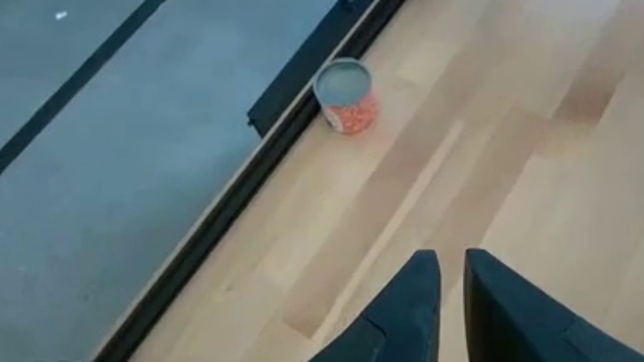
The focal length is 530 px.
- true distance the spot at pixel [302, 341] to the spot at pixel [0, 351]: 1294 mm
- larger camera distance the spot at pixel [0, 351] or the spot at pixel [302, 341]: the spot at pixel [0, 351]
- dist the spot at pixel [476, 302] to the spot at pixel [235, 346]: 482 mm
- far object the spot at pixel [533, 51] vs the spot at pixel [92, 150]: the spot at pixel [92, 150]
